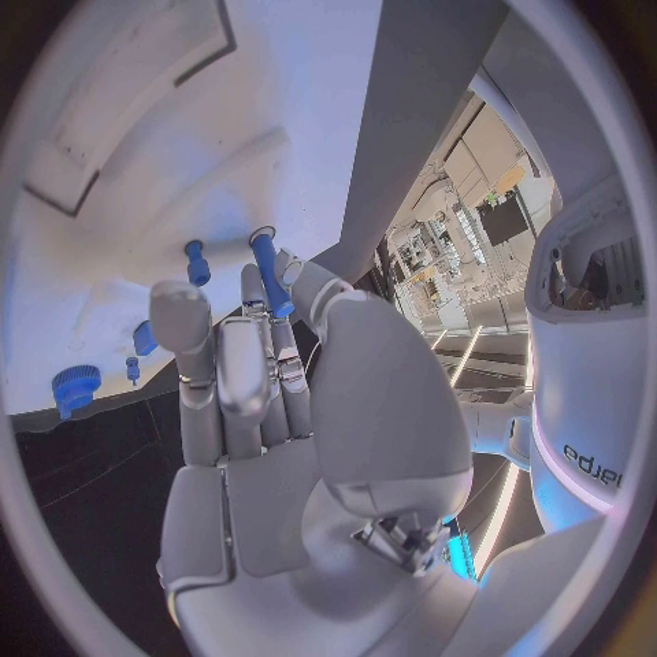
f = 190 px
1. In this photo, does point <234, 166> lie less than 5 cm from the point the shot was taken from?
Nope
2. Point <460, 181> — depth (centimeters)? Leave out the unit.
165.8
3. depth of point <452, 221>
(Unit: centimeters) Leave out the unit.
225.4
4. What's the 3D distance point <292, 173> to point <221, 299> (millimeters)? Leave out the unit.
128
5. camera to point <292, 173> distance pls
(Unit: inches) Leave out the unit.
3.9
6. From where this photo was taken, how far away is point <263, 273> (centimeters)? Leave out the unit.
12.4
